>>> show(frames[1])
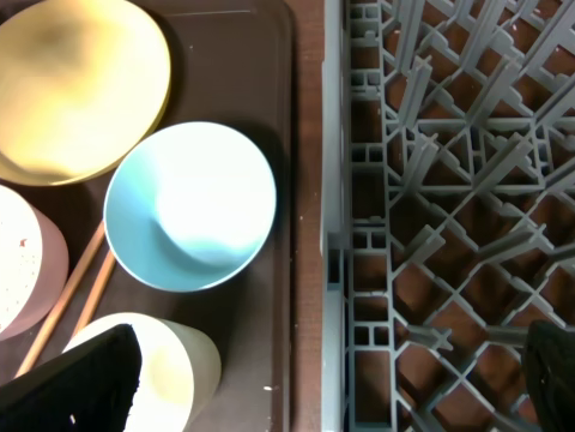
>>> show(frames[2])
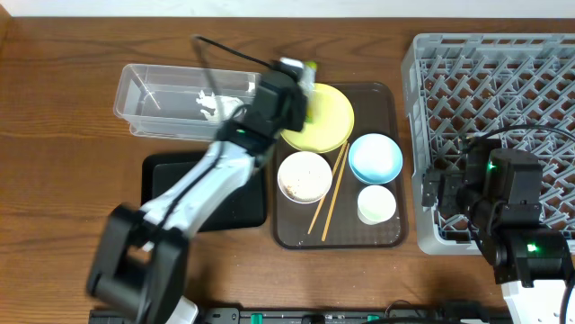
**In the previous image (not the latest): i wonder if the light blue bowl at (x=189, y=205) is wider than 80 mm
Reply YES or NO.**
YES

